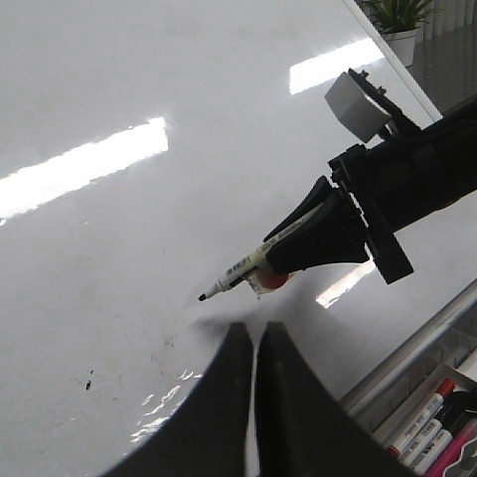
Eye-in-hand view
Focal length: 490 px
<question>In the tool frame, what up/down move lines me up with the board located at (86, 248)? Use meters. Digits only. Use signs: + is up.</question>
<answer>-0.087</answer>
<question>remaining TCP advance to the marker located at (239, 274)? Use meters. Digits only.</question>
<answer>0.236</answer>
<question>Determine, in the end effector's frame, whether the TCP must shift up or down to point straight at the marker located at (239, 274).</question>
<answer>down</answer>
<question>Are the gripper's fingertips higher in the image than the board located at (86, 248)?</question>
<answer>no</answer>
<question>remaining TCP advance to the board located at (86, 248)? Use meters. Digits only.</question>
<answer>0.260</answer>
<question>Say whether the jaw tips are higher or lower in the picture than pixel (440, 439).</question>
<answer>higher</answer>
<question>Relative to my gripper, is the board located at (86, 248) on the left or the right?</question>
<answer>left</answer>
